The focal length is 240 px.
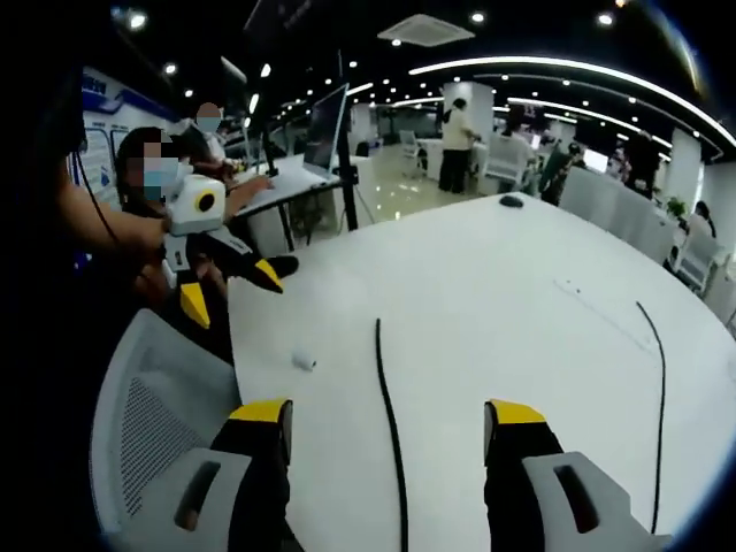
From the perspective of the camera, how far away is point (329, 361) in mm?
314

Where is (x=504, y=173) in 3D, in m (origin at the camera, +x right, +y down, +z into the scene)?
(1.515, -1.360, 2.430)

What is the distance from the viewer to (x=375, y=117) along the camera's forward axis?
4.846m

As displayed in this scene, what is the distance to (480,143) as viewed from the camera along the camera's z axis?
2932mm

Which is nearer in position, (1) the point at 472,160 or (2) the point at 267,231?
(2) the point at 267,231

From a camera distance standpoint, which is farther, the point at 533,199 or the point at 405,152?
the point at 405,152

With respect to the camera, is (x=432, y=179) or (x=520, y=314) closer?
(x=520, y=314)

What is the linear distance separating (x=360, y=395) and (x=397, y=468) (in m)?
0.102

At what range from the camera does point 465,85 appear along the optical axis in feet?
13.420

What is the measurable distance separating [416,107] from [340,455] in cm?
646.8

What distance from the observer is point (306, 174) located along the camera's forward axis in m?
0.661

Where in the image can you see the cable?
(391,418)

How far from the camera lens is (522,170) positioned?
2.282 meters

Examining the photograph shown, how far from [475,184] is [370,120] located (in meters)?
3.296

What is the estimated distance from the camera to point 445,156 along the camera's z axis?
3.206 m

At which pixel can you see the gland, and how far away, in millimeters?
(303, 361), 313 millimeters

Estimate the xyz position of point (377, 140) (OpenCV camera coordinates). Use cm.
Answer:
(-2.3, -346.1, 508.1)

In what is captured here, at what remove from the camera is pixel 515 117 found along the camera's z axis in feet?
8.134

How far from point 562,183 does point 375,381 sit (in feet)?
8.644
